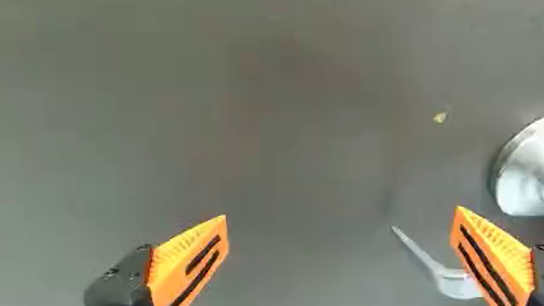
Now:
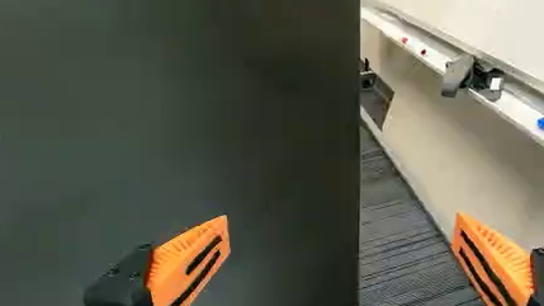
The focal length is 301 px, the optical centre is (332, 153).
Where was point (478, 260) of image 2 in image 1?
on the gripper
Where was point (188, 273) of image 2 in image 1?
on the gripper
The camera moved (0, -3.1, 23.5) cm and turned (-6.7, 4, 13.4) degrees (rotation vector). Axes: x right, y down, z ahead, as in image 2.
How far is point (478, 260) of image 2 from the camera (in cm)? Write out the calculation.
In image 1: it moves with the camera, so can't triangulate
Depth: about 15.2 cm
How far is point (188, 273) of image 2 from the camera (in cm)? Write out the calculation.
In image 1: it moves with the camera, so can't triangulate
Depth: about 14.5 cm
